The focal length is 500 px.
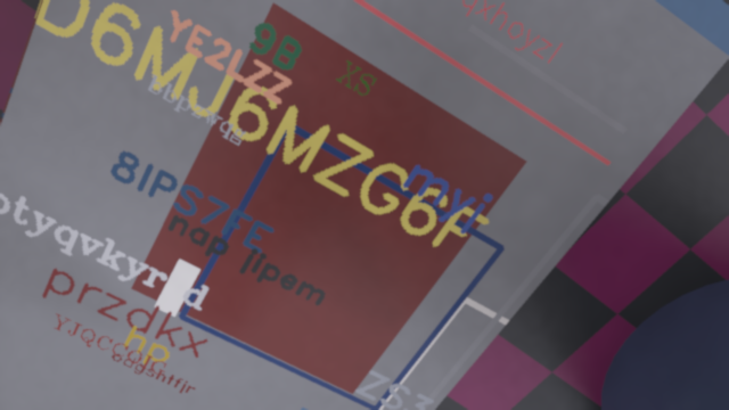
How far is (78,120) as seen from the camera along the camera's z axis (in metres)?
0.111

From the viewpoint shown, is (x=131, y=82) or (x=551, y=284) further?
(x=551, y=284)

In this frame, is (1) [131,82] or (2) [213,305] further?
(2) [213,305]

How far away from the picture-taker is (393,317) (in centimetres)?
13.0

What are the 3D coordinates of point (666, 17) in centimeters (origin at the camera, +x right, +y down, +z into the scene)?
(6.3, -3.9, 10.3)

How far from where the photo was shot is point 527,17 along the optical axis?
4.06 inches

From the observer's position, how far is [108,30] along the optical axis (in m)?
0.104

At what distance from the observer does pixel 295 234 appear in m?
0.121

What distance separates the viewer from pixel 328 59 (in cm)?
10.6

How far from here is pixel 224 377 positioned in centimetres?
13.7

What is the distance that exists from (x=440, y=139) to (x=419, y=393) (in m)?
0.072

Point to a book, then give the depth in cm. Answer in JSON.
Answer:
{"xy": [311, 188], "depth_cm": 11.7}

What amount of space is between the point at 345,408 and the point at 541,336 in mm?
60

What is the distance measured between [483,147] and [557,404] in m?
0.092

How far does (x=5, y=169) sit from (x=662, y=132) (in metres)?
0.150

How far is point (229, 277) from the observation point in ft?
0.411

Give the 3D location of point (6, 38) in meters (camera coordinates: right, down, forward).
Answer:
(-0.083, -0.039, 0.115)

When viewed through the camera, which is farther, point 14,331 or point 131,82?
point 14,331
